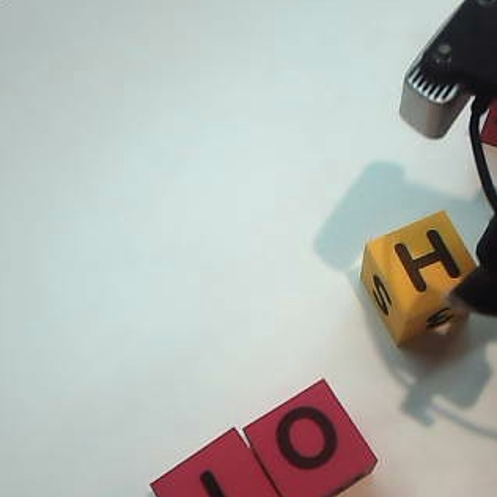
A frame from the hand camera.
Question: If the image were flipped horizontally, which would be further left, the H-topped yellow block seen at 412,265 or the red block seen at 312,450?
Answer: the H-topped yellow block

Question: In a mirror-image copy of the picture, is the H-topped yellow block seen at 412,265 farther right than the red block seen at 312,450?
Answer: no

